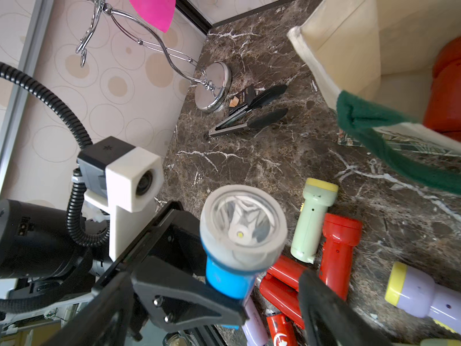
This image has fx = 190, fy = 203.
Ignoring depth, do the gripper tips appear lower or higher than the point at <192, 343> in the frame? Higher.
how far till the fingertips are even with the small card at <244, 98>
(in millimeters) 441 millimetres.
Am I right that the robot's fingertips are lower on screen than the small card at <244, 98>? Yes.
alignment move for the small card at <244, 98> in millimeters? 69 millimetres to the right, 25 millimetres up.
